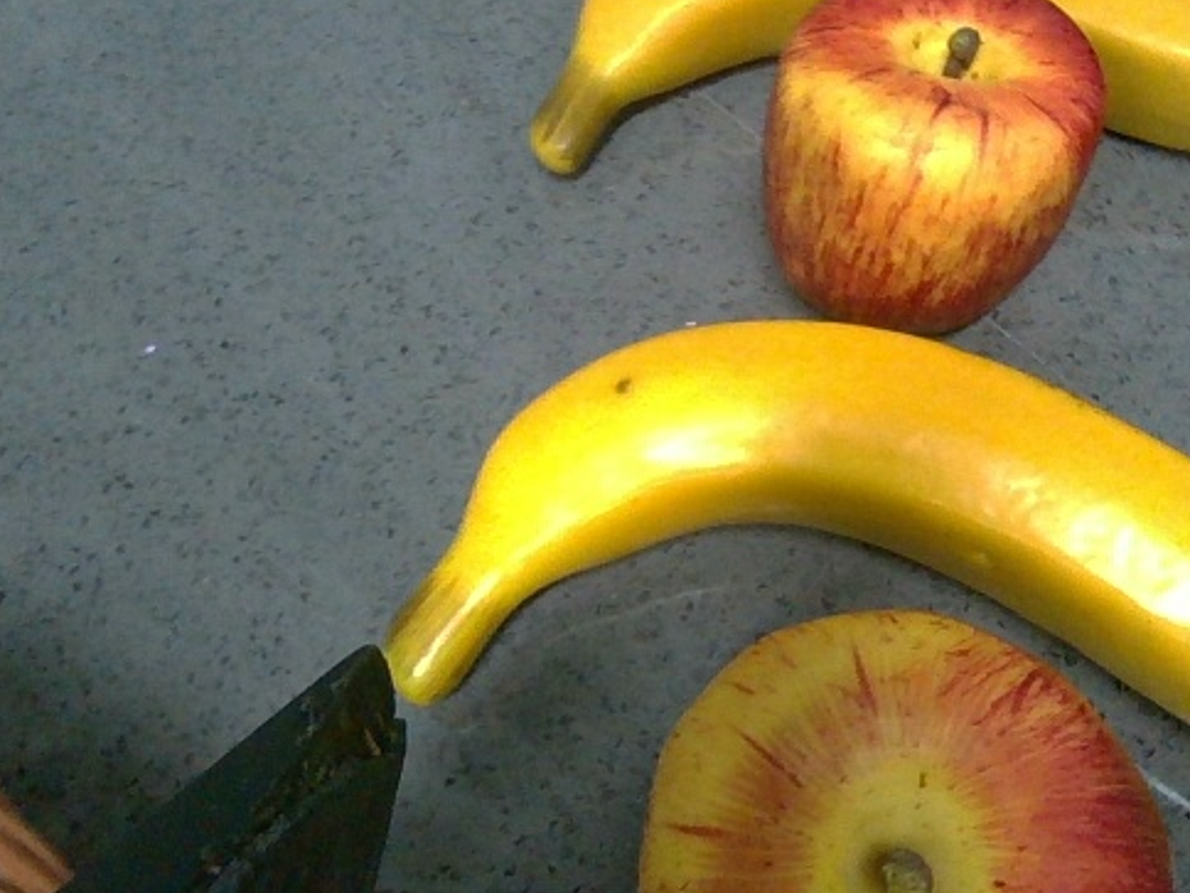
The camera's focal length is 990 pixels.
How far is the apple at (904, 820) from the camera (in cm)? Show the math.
Real span: about 6.6 cm
Endpoints: (647, 820), (1161, 820)
Span in the image = 1161 - 647 = 514 px
Depth = focal length * real span / span in the image = 990 * 6.6 / 514 = 12.7 cm
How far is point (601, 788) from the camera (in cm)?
18.5
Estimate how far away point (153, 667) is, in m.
0.201
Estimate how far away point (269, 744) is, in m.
0.079
